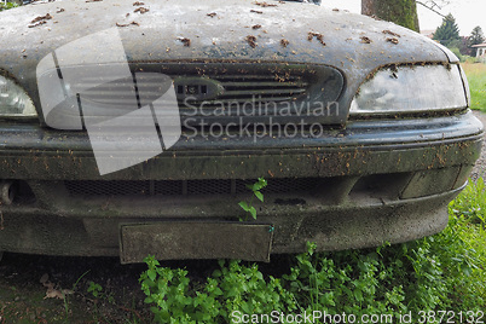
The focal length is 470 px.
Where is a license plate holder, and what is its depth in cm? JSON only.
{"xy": [195, 241], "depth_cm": 124.9}
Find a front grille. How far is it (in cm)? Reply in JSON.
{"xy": [218, 91], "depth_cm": 123.1}
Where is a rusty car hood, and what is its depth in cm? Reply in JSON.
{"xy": [186, 36], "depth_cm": 130.4}
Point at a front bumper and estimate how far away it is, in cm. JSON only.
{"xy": [187, 185], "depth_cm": 129.2}
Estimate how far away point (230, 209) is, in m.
1.242
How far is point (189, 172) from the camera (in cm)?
118.6
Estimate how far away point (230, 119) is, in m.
1.218
